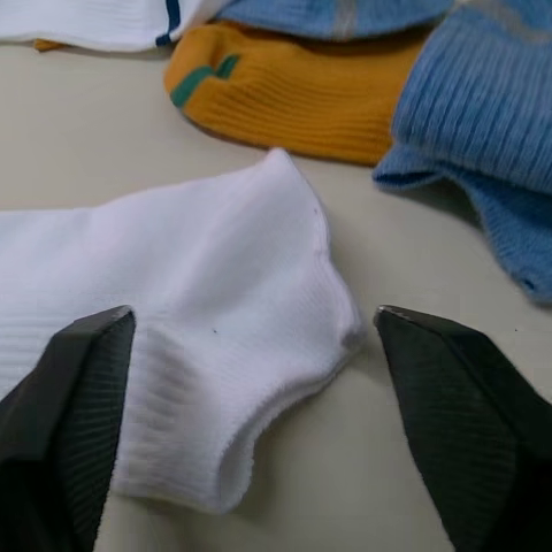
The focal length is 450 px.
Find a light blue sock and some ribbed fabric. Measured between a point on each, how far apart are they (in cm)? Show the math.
Light blue sock: pixel (331, 20), depth ≈ 16.7 cm
Ribbed fabric: pixel (250, 321), depth ≈ 11.3 cm
Gap in the image plane ≈ 11.3 cm
Depth gap = 16.7 − 11.3 = 5.4 cm
Distance = √(gap in the image plane² + depth gap²) = √(11.3² + 5.4²) = 12.5 cm
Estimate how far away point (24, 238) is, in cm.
14.6
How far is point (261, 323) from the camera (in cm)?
11.2
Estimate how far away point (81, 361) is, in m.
0.071
